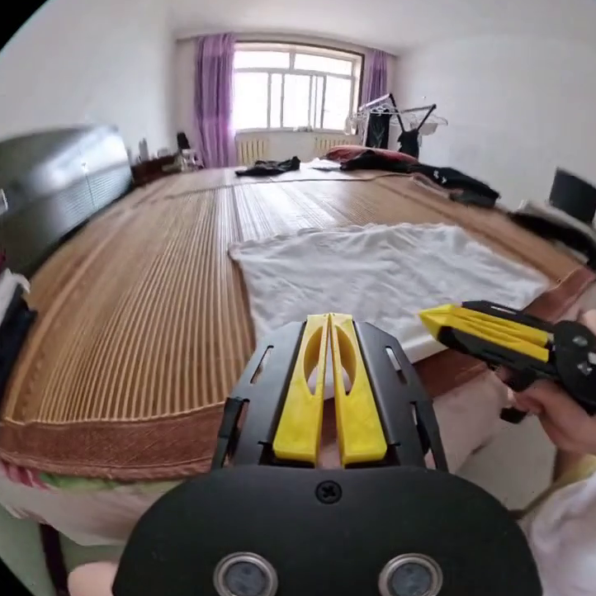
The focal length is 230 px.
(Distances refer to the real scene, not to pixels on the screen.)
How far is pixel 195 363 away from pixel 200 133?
4.552 metres

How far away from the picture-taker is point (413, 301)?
374mm

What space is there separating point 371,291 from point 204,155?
14.608ft

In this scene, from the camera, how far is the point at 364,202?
87.4 cm

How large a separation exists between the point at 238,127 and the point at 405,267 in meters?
4.562

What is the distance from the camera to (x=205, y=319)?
366mm

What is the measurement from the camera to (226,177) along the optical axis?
1.416m

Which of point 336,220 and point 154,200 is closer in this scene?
point 336,220

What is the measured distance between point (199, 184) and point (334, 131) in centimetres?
377.4

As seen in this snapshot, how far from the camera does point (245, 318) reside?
36.7 cm

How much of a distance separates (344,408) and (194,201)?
1.116 metres

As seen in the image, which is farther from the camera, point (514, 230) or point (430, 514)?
point (514, 230)

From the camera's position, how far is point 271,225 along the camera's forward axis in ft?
2.238

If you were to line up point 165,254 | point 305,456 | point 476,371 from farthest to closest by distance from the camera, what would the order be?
point 165,254, point 476,371, point 305,456

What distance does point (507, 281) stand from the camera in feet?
1.367

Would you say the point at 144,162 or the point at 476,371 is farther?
the point at 144,162

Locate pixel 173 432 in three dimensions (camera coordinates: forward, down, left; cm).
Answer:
(21.7, 14.5, 14.3)

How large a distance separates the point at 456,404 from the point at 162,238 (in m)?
0.813

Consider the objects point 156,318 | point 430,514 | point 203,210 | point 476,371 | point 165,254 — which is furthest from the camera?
point 203,210

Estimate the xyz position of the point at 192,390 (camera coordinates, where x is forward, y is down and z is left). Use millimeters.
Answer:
(263, 111, 133)

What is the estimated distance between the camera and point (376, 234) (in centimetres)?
58.3

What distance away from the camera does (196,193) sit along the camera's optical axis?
110.1 cm

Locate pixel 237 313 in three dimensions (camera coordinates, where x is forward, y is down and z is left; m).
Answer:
(0.376, 0.023, 0.099)
